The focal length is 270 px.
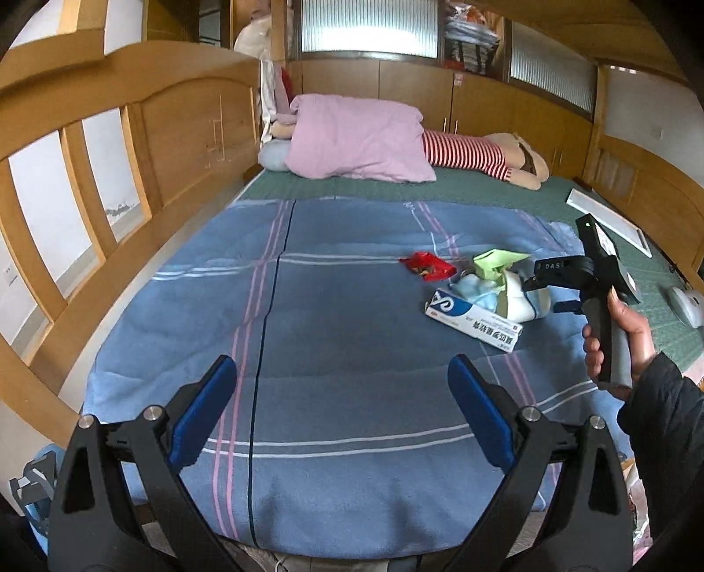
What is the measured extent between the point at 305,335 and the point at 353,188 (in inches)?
20.66

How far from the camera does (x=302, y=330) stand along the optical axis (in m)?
0.344

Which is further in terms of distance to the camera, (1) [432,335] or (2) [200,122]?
(2) [200,122]

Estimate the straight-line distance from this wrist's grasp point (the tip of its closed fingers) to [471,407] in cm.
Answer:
6.8

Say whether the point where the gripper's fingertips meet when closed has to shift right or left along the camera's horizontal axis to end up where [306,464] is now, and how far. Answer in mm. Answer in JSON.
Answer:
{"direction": "left", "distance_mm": 34}

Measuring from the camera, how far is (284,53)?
3.077 ft

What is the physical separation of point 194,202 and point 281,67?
872 mm

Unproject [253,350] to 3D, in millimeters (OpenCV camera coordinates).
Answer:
(-110, 85, 316)

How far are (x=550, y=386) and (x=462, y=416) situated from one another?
0.467 feet

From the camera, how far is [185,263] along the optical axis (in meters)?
0.460

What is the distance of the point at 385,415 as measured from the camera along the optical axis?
0.255 meters

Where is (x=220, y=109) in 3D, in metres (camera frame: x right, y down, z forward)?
(-0.342, -0.490, 0.594)

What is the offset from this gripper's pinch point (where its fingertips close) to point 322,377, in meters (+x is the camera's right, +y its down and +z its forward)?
(-0.021, 0.072, 0.161)

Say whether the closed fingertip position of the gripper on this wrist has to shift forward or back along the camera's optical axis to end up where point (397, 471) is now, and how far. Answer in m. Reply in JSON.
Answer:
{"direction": "forward", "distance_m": 0.076}

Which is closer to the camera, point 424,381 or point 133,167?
point 424,381

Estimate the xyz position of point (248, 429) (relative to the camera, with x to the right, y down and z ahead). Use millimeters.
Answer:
(-96, 151, 237)

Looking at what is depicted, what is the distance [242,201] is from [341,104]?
559 mm

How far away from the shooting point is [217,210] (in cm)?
67.4

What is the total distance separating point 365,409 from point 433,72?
4.782ft

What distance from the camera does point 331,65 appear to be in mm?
1018

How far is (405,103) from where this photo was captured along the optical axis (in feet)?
3.659

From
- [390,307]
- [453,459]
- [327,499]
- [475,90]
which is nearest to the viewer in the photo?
[327,499]

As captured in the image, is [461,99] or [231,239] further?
[461,99]

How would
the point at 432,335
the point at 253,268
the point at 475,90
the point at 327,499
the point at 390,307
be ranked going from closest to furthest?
the point at 327,499, the point at 432,335, the point at 390,307, the point at 253,268, the point at 475,90

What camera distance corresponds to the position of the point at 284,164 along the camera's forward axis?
2.753ft

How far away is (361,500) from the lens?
0.187 metres

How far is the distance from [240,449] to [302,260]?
12.55 inches
